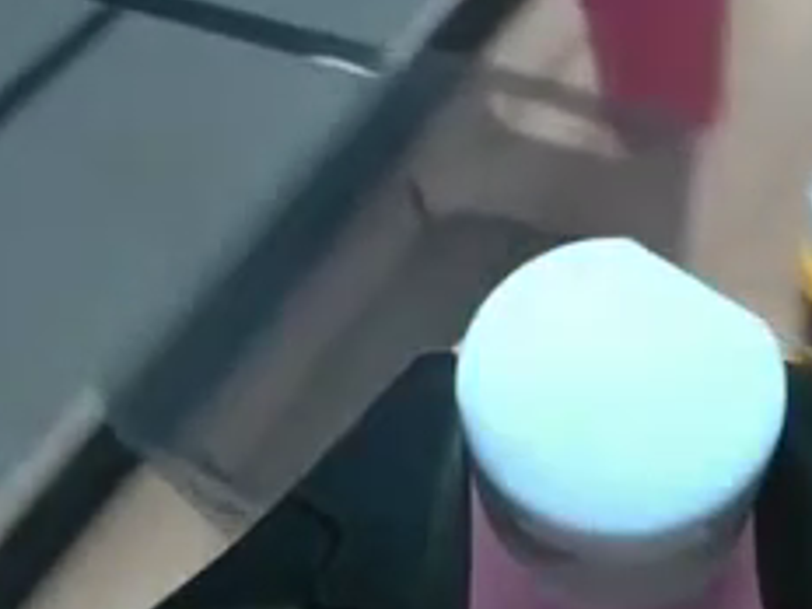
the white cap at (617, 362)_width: 0.03m.
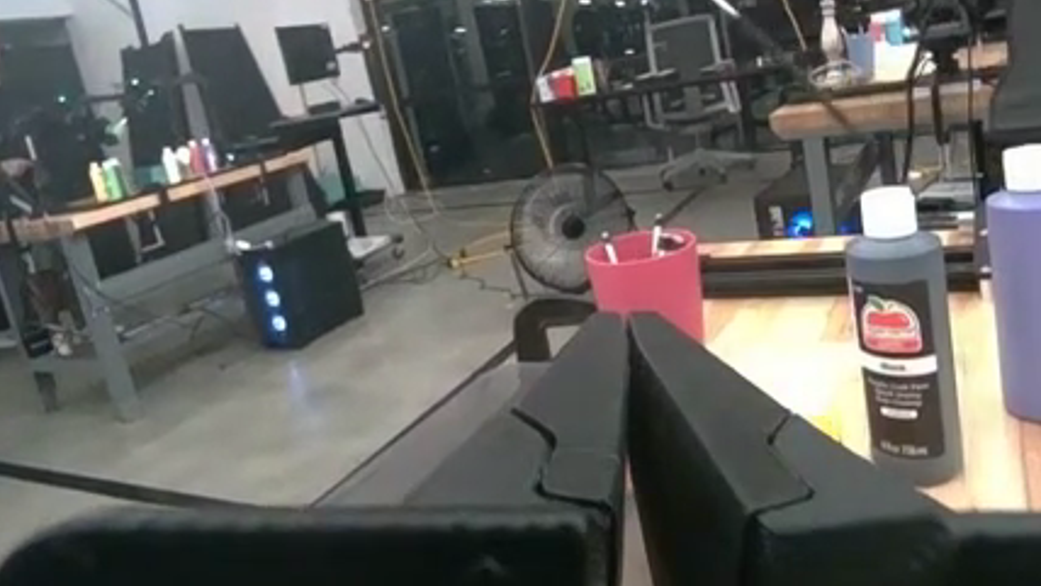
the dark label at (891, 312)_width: 0.04m.
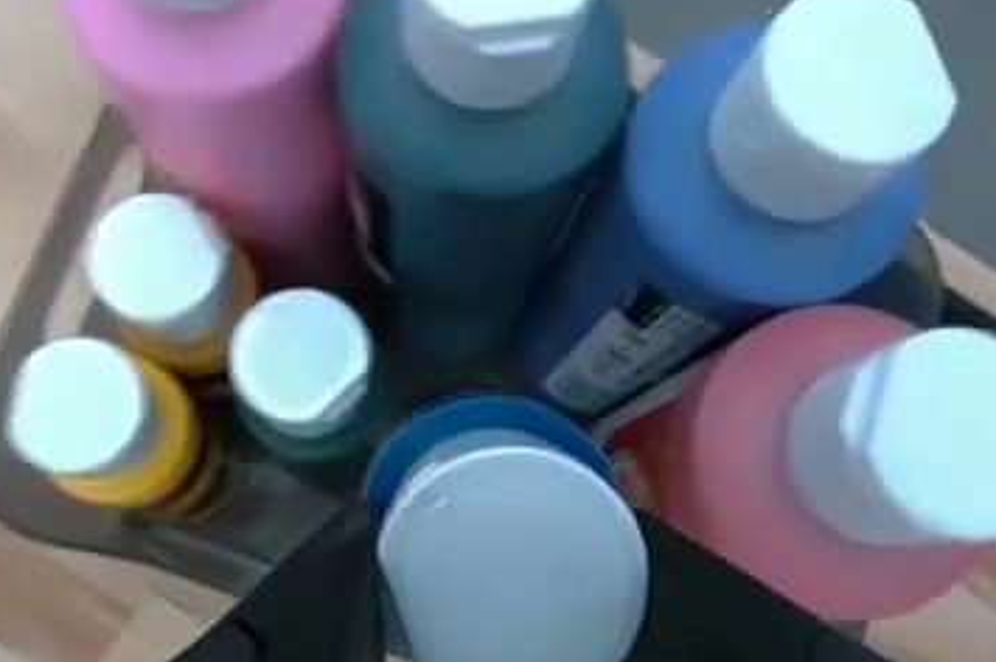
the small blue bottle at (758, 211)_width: 0.04m.
